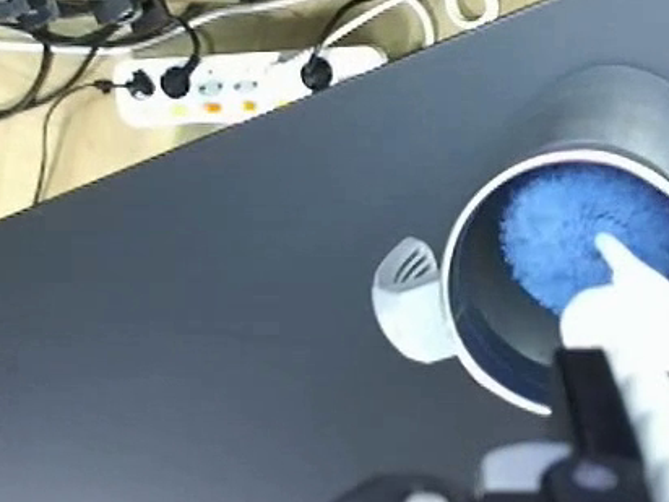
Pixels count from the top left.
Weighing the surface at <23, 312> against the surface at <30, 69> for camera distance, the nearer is the surface at <23, 312>.
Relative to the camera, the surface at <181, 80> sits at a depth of 139.2 cm.
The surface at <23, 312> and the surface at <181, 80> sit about 75.2 cm from each other.
